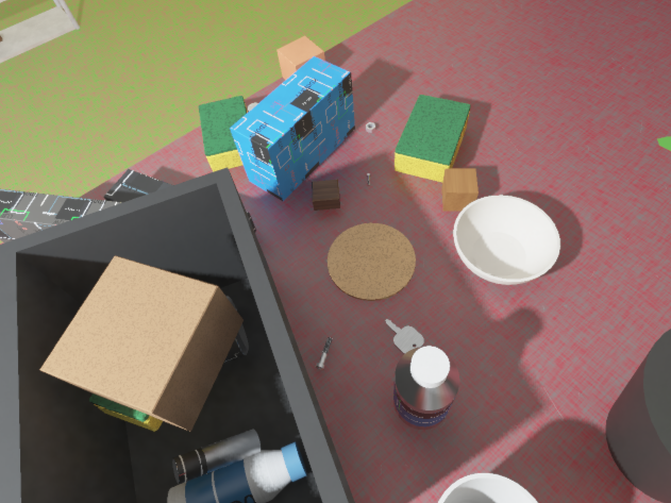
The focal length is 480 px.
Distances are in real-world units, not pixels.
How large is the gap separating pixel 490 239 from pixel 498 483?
0.284 m

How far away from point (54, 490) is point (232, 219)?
8.99 inches

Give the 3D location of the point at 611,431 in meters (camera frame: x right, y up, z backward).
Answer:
(0.246, -0.160, -0.423)

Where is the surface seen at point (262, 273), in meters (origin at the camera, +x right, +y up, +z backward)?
(-0.056, -0.017, -0.370)

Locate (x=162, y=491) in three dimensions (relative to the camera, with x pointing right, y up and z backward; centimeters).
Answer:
(-16.1, -22.3, -45.1)

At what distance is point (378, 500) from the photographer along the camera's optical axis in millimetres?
434

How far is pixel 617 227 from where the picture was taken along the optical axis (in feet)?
1.831

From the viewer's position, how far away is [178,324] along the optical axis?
349 millimetres

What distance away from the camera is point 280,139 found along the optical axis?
0.546 m

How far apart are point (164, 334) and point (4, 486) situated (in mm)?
128

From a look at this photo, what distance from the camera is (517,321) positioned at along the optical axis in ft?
1.669

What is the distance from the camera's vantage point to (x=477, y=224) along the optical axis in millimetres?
560

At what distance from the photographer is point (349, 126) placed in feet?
2.160

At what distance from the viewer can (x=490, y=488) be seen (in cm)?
36.8

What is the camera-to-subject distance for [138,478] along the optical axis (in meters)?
0.459
